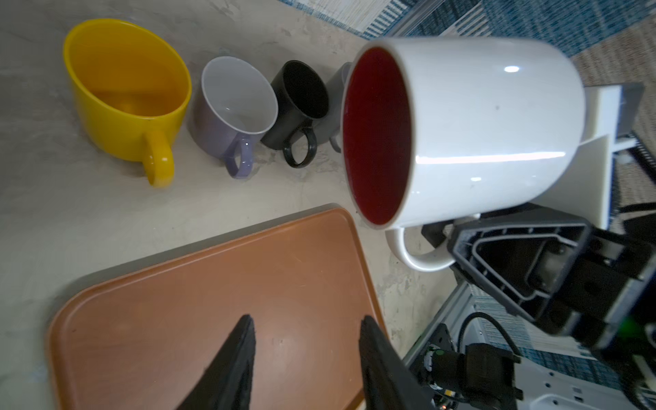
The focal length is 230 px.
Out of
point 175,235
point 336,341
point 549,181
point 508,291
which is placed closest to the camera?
point 549,181

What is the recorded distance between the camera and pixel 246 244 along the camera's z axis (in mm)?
300

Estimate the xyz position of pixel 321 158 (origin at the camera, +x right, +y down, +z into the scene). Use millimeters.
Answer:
(13, -69, 429)

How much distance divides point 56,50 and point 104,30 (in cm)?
11.2

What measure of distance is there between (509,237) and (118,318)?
31.4 centimetres

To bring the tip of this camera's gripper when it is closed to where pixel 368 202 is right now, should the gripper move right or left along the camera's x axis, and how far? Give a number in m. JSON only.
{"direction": "right", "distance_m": 0.032}

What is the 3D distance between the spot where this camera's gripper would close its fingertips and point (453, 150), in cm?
8.5

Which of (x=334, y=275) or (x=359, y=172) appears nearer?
(x=359, y=172)

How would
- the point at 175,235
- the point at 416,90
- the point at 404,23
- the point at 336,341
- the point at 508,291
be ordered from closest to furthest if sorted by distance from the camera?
1. the point at 416,90
2. the point at 508,291
3. the point at 175,235
4. the point at 336,341
5. the point at 404,23

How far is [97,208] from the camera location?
223 mm

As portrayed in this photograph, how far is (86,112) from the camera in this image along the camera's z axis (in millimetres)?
179

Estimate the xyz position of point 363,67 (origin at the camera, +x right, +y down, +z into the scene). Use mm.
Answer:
(25, -63, 118)

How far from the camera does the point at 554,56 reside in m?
0.09

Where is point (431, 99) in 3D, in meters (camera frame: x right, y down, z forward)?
(0.040, -0.032, 0.079)

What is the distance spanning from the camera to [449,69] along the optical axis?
0.268ft

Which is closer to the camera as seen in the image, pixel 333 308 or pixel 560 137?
pixel 560 137

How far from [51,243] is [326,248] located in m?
0.31

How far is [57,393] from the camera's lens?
0.17 meters

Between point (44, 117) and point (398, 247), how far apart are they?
0.33 m

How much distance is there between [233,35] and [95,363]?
0.42 meters

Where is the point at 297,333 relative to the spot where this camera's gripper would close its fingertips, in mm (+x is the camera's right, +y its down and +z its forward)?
(-22, 122, 219)

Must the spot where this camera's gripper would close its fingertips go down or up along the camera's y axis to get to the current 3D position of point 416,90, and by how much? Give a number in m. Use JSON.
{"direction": "up", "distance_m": 0.085}

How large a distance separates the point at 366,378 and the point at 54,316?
0.807 ft

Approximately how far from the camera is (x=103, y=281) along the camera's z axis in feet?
0.70

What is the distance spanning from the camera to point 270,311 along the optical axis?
0.976 feet

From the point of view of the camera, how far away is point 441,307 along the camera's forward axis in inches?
22.16

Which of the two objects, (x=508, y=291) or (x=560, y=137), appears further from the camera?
(x=508, y=291)
